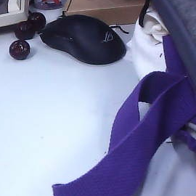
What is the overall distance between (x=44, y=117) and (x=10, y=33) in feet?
0.739

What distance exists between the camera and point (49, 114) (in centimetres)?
34.2

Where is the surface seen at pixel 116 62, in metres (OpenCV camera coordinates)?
(0.022, -0.043, 0.409)

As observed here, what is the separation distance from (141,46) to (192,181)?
6.50 inches

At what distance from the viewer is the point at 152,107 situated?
238 mm

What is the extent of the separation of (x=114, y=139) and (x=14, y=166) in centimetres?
9.2

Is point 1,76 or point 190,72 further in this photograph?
point 1,76

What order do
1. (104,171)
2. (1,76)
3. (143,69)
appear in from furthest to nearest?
(1,76), (143,69), (104,171)

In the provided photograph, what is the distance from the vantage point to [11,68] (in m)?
0.426

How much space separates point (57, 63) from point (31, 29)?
3.71 inches

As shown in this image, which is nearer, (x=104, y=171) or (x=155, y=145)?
(x=104, y=171)

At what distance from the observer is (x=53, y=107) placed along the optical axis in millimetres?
351

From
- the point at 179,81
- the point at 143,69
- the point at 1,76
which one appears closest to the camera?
the point at 179,81

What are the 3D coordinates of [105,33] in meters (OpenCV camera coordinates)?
(0.008, -0.079, 0.412)

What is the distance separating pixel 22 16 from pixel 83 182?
34.6 centimetres

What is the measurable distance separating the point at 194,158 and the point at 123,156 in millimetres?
87

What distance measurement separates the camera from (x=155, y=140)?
0.244 meters

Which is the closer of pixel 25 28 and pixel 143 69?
pixel 143 69

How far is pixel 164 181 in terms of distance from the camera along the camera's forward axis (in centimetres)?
26.2

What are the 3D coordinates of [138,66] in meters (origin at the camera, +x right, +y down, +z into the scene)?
(0.044, -0.034, 0.374)

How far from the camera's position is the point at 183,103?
0.875ft

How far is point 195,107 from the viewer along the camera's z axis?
0.267 meters

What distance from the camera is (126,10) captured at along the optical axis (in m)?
0.477
